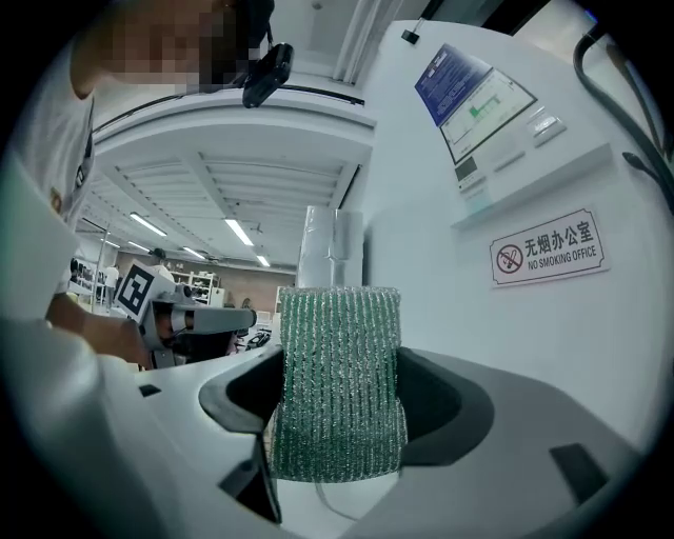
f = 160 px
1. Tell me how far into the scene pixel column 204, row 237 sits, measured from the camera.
About 138.1 inches.
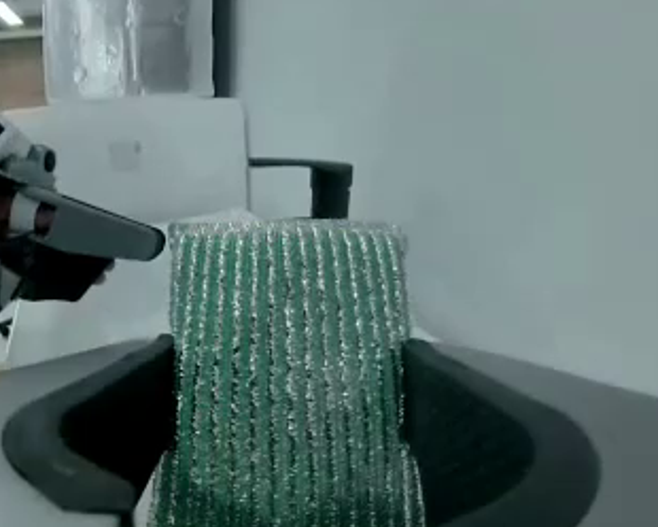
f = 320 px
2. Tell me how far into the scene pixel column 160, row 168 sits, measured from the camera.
About 21.9 inches.
